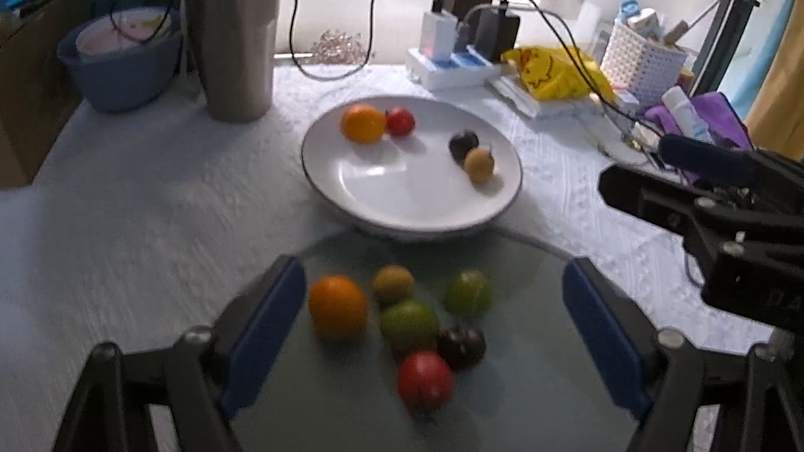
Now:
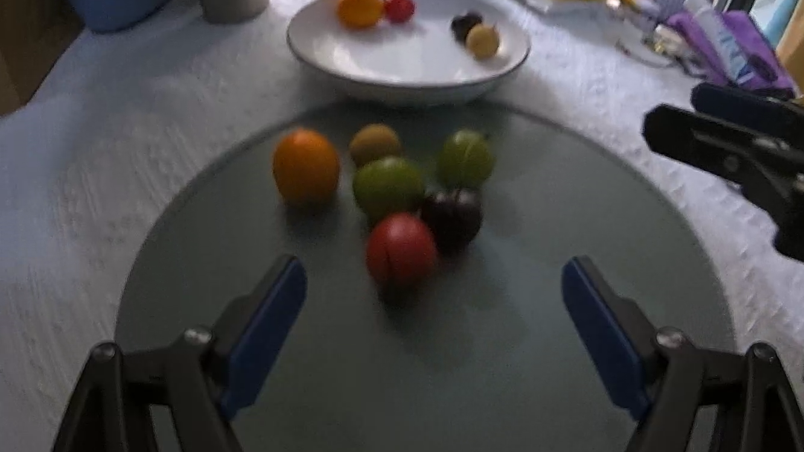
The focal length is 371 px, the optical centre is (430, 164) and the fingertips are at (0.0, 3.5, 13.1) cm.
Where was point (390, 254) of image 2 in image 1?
[418, 387]
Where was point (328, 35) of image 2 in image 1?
[338, 157]
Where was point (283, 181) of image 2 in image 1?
[320, 320]
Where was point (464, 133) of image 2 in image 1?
[471, 274]
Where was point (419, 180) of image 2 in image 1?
[434, 320]
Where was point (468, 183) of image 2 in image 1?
[474, 317]
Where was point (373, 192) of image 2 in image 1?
[399, 333]
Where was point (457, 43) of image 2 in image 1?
[456, 164]
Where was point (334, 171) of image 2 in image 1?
[363, 312]
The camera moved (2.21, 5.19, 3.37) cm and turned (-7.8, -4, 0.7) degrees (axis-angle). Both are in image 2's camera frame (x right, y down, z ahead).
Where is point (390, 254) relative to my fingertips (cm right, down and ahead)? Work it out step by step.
In image 1: (418, 387)
Lens distortion: too large to triangulate
Depth by eye ≈ 13.2 cm
Right of the camera = (x - centre x) × depth / focal length = (390 - 430) × 13.2 / 371 = -1.4 cm
Down from the camera = (y - centre y) × depth / focal length = (254 - 164) × 13.2 / 371 = 3.2 cm
Offset = (right, down, depth) - fingertips = (-1.4, 3.2, 13.2) - (0.0, 3.5, 13.1) = (-1.4, -0.3, 0.1) cm
Between the fingers? yes
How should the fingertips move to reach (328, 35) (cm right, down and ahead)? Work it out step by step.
In image 1: (338, 157)
Lens distortion: too large to triangulate
Depth by eye ≈ 27.3 cm
Right of the camera ≈ -8.1 cm
Down from the camera ≈ -10.2 cm
Offset = (right, down, depth) - fingertips = (-8.1, -10.2, 27.3) - (0.0, 3.5, 13.1) = (-8.1, -13.7, 14.2) cm
Between the fingers? no
